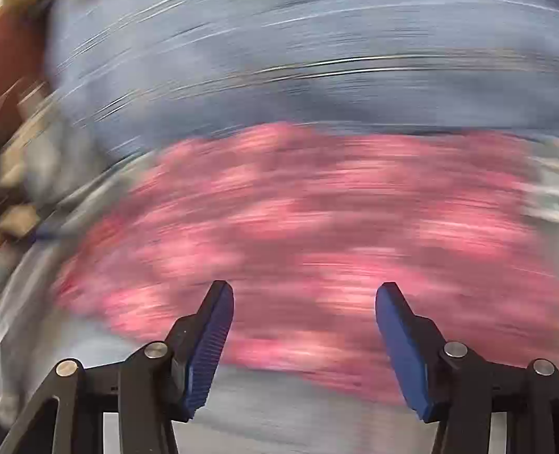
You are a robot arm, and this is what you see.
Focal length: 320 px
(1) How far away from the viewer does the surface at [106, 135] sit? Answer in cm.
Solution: About 58 cm
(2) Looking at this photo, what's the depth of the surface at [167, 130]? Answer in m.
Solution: About 0.53 m
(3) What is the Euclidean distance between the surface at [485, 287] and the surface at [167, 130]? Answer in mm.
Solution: About 530 mm
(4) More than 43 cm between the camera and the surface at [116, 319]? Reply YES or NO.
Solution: NO
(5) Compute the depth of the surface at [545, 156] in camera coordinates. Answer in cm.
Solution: About 27 cm
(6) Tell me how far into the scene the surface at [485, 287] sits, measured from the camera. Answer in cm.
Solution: About 20 cm
